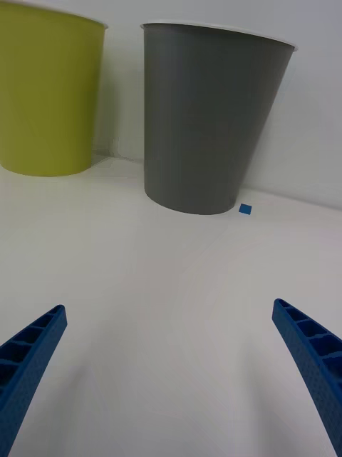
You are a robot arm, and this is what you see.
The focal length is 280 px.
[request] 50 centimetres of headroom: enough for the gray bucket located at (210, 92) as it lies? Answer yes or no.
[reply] Yes
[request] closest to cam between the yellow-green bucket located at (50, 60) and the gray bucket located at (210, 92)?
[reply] The gray bucket
